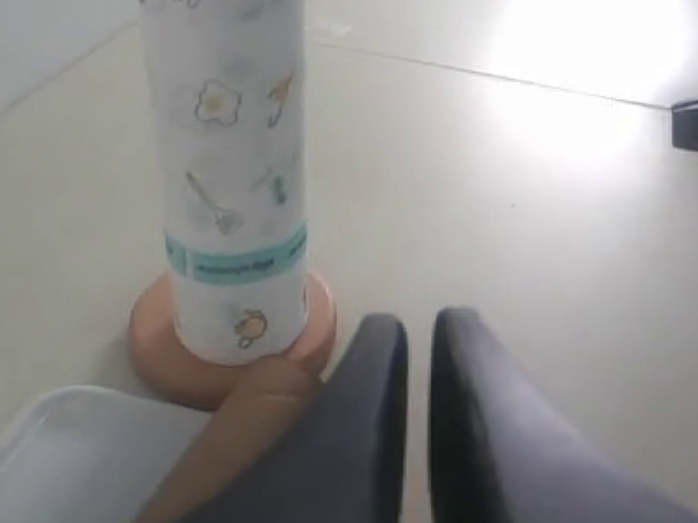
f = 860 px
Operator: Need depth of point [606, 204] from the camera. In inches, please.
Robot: Maybe 27.0 in.
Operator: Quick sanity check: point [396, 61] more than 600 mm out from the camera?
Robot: yes
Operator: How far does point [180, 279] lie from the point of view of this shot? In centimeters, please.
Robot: The depth is 49.7 cm.
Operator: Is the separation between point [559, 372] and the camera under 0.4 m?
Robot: no
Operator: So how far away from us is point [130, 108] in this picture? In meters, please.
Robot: About 0.793 m.
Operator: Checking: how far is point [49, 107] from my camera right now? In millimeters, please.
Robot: I'd estimate 790 mm.
